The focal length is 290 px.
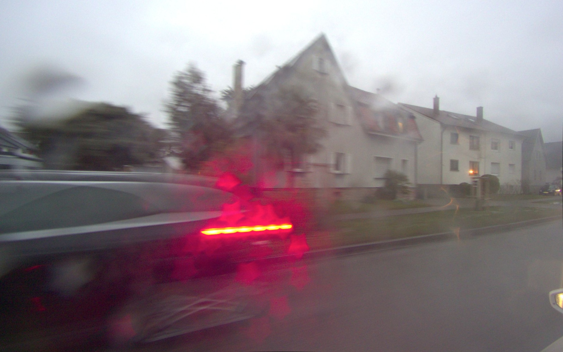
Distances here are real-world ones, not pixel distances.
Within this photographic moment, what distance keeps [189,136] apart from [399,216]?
387 inches

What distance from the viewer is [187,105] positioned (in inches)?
503

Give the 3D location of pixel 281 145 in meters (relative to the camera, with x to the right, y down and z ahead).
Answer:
(-0.08, -1.61, 15.01)

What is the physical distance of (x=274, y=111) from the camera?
41.6 feet

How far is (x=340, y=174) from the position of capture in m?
17.8

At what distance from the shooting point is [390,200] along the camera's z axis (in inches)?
674

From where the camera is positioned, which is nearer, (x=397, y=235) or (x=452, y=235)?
(x=397, y=235)

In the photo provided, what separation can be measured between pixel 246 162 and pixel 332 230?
645 cm

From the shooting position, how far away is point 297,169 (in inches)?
627

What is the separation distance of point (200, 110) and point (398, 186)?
45.3 ft

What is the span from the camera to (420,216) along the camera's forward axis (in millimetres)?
10481

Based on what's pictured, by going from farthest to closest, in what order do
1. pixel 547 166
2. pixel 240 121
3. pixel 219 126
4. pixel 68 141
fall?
pixel 547 166
pixel 240 121
pixel 219 126
pixel 68 141

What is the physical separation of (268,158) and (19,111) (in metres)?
9.45

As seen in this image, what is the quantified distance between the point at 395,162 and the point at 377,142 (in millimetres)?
2499

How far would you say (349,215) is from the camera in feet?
37.8

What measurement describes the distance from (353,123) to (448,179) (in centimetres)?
1849

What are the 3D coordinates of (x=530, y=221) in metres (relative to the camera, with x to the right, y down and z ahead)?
(10.31, 1.72, 12.06)

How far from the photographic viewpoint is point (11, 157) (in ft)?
48.6

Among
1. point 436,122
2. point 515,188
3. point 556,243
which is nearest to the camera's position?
point 556,243

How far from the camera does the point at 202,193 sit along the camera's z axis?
10.7 ft

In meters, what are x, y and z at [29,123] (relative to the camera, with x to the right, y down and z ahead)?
(-6.99, -1.44, 7.94)

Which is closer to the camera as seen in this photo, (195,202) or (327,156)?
(195,202)

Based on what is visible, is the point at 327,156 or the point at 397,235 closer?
the point at 397,235
